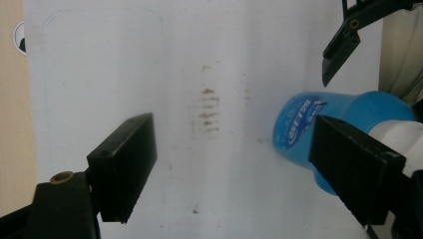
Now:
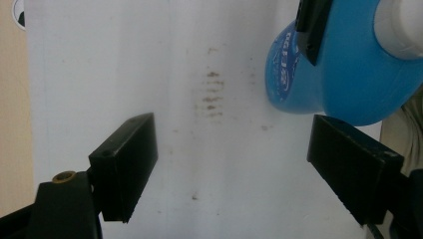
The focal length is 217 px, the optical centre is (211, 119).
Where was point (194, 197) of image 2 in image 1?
[194, 211]
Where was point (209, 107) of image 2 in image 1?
[205, 122]
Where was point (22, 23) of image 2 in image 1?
[23, 49]
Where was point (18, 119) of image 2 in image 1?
[21, 140]
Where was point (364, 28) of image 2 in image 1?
moved
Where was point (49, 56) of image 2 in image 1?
[49, 79]
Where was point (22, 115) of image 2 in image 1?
[25, 136]
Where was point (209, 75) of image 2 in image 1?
[204, 92]
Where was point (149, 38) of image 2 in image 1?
[145, 58]
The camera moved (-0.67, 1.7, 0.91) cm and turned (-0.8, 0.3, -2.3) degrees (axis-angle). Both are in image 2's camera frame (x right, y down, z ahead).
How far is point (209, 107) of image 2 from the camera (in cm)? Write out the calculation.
Same point in image 1: (205, 122)
Lens distortion: small
Without the rotation = (205, 122) rotated by (0.8, -0.3, 2.3) degrees = (204, 119)
Parallax in y = 119 − 107 = 12 px
Pixels from centre = 119 − 119 = 0 px
Depth = (focal length × move down − pixels from centre × move ahead) ÷ parallax = (217 × 1.7 − 0 × 0.91) ÷ 12 = (368.9 − 0) ÷ 12 = 368.9 ÷ 12 = 30.7 cm
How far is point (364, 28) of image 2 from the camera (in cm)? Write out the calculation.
Same point in image 1: it moved, so can't triangulate
Depth by eye ≈ 9.6 cm
